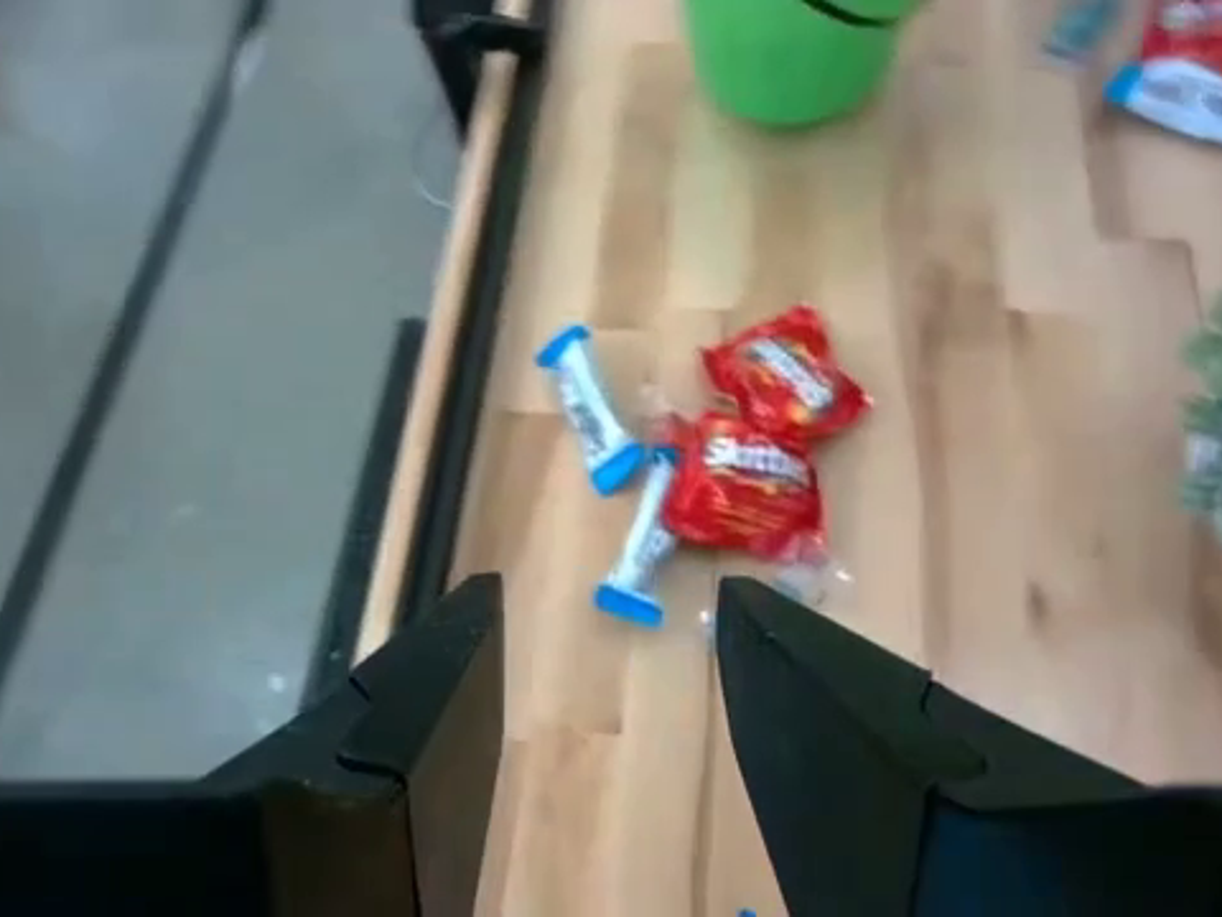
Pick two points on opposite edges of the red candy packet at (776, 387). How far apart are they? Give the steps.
Actual span ≈ 5.5 cm
Edges: (740, 410), (832, 355)
Apparent span = √((832 - 740)² + (410 - 355)²) = 107 px
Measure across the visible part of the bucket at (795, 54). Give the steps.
Actual span ≈ 10.5 cm
Edges: (696, 63), (889, 63)
Apparent span = 889 - 696 = 193 px
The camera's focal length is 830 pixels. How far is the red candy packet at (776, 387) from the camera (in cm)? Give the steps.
Distance from the camera = focal length × actual span / apparent span = 830 × 5.5 / 107 = 42.7 cm
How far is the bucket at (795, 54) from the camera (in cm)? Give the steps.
Distance from the camera = focal length × actual span / apparent span = 830 × 10.5 / 193 = 45.2 cm
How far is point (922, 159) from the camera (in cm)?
46.8
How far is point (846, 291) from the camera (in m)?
0.45
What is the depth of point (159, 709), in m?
1.35
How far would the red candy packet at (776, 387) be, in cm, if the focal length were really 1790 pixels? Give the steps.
Distance from the camera = focal length × actual span / apparent span = 1790 × 5.5 / 107 = 92.0 cm
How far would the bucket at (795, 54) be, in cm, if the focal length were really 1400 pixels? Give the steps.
Distance from the camera = focal length × actual span / apparent span = 1400 × 10.5 / 193 = 76.2 cm
